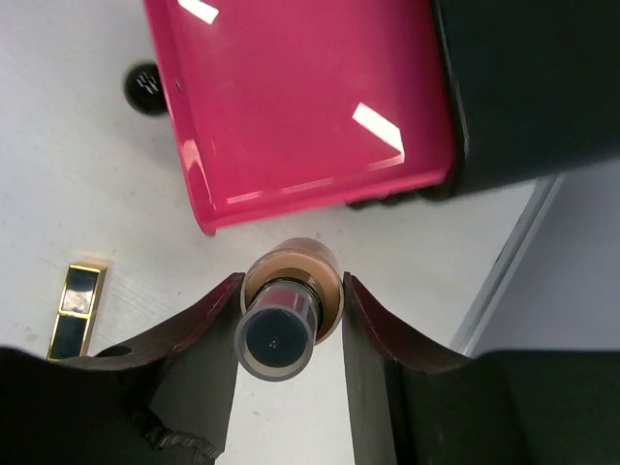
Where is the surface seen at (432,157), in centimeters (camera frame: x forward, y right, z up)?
(21.4, 6.9, 4.6)

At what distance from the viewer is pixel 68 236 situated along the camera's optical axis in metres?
0.300

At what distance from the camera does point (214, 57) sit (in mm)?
220

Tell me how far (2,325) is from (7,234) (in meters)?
0.070

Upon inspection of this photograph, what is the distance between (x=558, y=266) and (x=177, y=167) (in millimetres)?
419

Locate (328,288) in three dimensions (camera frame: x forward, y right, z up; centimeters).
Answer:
(12.5, 0.6, -1.6)

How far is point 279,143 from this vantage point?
228 millimetres

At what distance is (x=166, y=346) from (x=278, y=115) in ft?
0.585

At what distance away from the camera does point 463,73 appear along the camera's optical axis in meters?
0.190

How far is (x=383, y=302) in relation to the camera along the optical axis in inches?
15.09

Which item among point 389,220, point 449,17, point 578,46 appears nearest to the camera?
point 449,17

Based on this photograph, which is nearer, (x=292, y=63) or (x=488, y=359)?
(x=488, y=359)

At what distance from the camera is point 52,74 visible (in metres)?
0.294

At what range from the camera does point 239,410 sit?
34.4 centimetres

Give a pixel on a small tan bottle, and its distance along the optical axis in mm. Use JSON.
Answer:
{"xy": [303, 260], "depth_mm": 126}

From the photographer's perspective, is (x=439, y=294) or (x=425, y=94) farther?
(x=439, y=294)

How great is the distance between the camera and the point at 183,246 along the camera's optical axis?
326mm

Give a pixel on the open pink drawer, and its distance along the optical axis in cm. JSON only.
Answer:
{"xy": [299, 98], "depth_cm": 22.7}

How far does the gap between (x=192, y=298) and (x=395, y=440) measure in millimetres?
293
